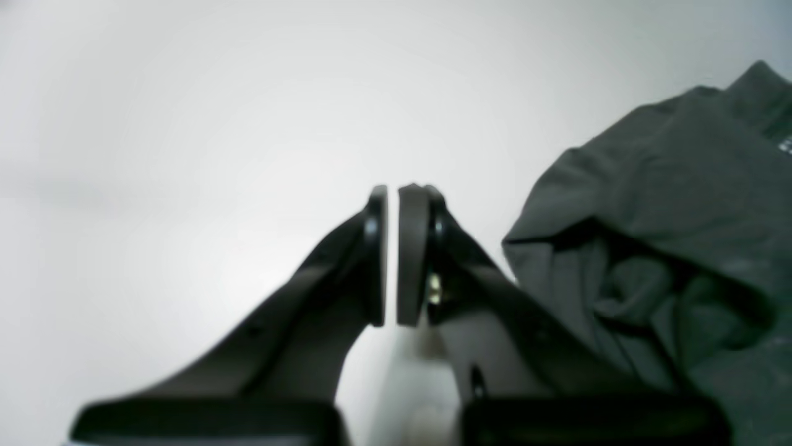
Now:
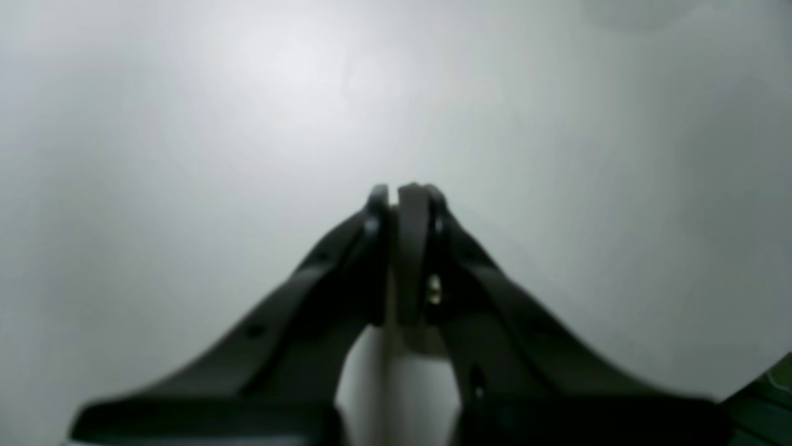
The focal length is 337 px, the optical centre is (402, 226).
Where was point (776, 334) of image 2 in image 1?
out of view
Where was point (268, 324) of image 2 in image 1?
on the gripper
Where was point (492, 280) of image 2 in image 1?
on the gripper
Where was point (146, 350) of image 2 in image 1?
out of view
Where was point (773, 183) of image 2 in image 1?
out of view
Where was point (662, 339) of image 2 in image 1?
out of view
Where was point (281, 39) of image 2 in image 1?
out of view
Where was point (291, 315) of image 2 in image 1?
on the gripper
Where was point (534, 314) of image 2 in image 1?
on the gripper
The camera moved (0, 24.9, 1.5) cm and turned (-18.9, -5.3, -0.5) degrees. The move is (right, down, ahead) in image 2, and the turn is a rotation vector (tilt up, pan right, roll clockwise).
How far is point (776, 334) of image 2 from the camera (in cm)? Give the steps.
Same point in image 1: out of view, so can't triangulate
Depth by eye: about 12.7 cm
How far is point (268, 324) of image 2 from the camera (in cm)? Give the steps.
Same point in image 1: it moves with the camera, so can't triangulate
Depth by eye: about 6.1 cm
